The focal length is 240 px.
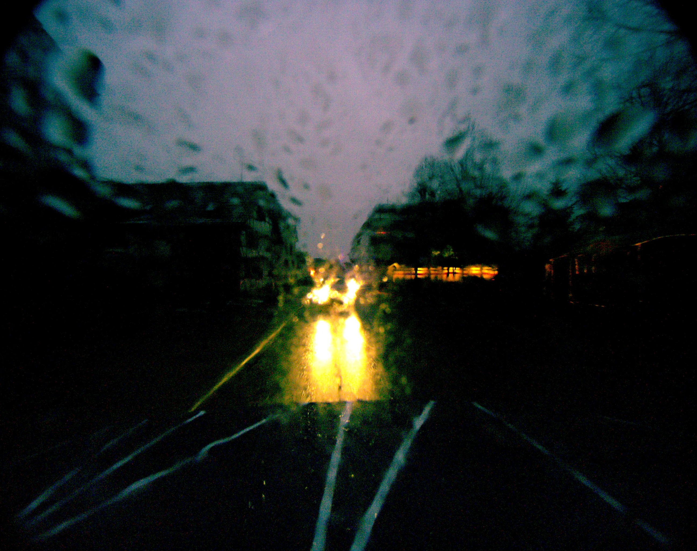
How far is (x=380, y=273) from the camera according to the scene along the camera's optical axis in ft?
135

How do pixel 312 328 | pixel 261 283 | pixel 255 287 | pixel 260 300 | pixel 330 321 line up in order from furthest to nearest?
pixel 261 283 > pixel 255 287 > pixel 260 300 > pixel 330 321 > pixel 312 328

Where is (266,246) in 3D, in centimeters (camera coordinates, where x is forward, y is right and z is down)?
(2090, -716, -268)

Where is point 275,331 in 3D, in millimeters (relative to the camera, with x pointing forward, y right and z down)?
(7595, -2315, 1642)

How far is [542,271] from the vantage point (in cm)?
1651

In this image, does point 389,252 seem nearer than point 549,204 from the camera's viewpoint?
No

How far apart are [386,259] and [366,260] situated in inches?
177

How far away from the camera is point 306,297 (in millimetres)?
20059

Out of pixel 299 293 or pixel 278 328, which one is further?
pixel 299 293

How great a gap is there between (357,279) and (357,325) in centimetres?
5811

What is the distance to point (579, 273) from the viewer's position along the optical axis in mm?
9105

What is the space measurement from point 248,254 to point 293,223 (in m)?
14.0

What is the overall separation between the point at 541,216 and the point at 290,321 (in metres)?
15.3

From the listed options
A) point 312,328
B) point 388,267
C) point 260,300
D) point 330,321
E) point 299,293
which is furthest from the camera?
point 388,267

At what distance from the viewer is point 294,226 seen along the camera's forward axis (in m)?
30.5

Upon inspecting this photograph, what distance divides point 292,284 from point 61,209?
2232 centimetres

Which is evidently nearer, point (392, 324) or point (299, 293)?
point (392, 324)

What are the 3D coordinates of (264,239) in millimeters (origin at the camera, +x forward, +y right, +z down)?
(20425, -7131, -3245)

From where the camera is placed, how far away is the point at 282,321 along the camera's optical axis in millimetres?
9331

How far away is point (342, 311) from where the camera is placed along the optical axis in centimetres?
1181

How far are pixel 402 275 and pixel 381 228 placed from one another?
8.60m

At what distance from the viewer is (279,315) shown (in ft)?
35.0

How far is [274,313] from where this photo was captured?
36.8 ft
